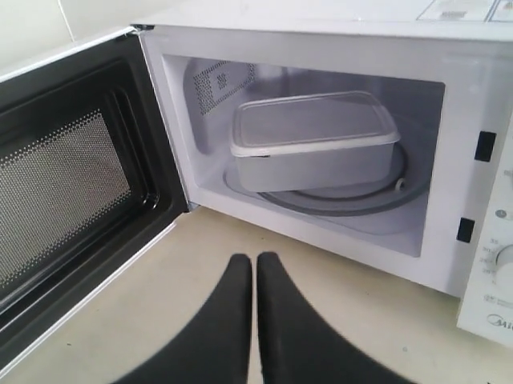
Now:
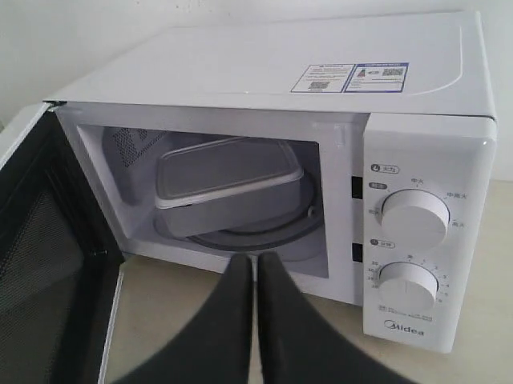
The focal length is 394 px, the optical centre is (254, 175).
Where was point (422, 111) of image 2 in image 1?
out of view
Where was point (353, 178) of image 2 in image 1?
[482, 133]
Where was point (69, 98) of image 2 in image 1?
[157, 23]
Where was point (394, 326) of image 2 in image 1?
[500, 322]
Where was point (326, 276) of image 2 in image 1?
[417, 255]
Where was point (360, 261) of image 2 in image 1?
[466, 241]
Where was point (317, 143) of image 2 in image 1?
[443, 85]
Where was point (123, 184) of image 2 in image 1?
[197, 130]
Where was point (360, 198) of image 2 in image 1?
[486, 160]
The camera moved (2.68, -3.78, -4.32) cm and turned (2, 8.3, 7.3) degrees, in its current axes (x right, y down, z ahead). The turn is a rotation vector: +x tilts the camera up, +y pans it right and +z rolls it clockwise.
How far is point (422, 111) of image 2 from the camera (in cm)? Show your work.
Same point in image 1: out of view, so can't triangulate
Depth ≈ 28.1 cm
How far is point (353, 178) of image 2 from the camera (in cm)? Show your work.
Same point in image 1: (482, 133)
Lens distortion: small
Corrected for the turn = (482, 133) rotated by (-2, -8.3, -7.3) degrees = (405, 126)
Shift in x = 405 - 353 = 52 px
Pixels from centre = 405 - 254 = 151 px
Depth = (focal length · move right - pixels from centre · move ahead) / shift = (394 · 2.68 - 151 · (-4.32)) / 52 = (1055.92 - (-652.32)) / 52 = 1708.24 / 52 = 32.9 cm
